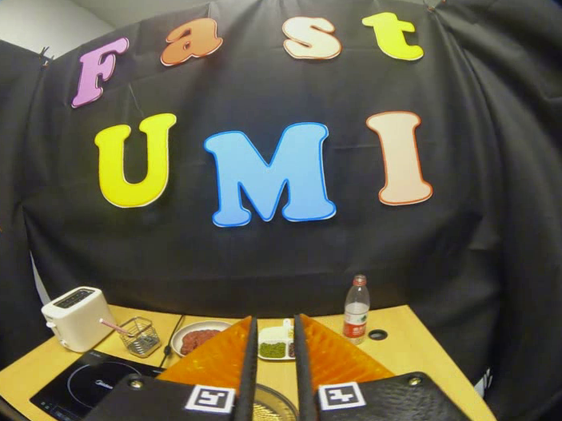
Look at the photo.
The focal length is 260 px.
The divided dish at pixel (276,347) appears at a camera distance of 575 mm.
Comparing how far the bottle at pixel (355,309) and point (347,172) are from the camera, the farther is point (347,172).
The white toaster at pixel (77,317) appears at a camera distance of 460 mm.
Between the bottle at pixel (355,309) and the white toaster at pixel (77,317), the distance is 724 mm.
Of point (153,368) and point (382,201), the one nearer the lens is point (153,368).
